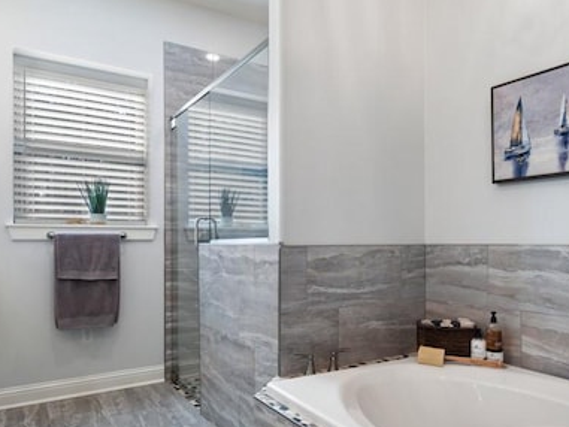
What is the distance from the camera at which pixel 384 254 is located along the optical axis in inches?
85.5

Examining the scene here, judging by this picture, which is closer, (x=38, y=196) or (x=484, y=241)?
(x=484, y=241)

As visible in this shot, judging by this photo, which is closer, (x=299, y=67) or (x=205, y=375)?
(x=299, y=67)

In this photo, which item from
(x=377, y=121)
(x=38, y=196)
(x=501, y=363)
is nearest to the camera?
(x=501, y=363)

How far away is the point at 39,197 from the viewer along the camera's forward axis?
10.8 ft

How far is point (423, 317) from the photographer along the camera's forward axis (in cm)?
225

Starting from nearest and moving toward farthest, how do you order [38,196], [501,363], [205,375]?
[501,363]
[205,375]
[38,196]

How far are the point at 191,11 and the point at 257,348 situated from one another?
2.83 m

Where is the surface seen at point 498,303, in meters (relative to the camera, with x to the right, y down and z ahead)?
(0.93, 0.39, 1.90)

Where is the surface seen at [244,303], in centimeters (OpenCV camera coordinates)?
(-19, 44, 224)

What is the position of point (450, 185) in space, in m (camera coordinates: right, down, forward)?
(0.81, -0.13, 2.19)

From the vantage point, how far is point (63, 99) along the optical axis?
342 cm

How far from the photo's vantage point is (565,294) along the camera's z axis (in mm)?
1640

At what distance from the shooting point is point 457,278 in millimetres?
2113

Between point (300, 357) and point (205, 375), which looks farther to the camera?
point (205, 375)

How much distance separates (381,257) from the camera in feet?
7.10

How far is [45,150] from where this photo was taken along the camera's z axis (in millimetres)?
3337

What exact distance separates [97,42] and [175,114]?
0.69m

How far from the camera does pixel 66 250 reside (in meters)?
3.18

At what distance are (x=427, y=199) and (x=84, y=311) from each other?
2378mm

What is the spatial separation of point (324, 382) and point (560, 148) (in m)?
1.27

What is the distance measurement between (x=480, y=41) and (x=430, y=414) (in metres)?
1.62

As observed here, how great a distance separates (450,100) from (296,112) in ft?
2.56
